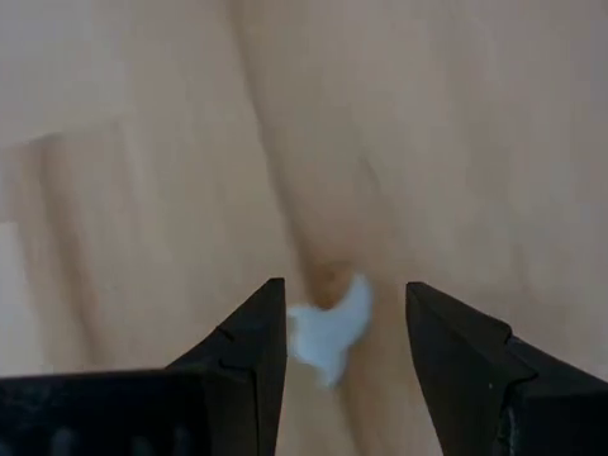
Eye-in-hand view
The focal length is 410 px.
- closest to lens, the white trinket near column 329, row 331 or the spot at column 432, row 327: spot at column 432, row 327
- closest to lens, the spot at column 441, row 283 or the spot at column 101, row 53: spot at column 441, row 283
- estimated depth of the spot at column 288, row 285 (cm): 13.7
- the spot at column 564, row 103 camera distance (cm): 13.2
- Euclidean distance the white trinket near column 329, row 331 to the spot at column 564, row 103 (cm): 10.9
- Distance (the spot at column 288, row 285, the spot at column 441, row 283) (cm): 5.1
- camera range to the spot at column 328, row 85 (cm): 14.2
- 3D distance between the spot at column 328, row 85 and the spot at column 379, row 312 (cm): 7.9
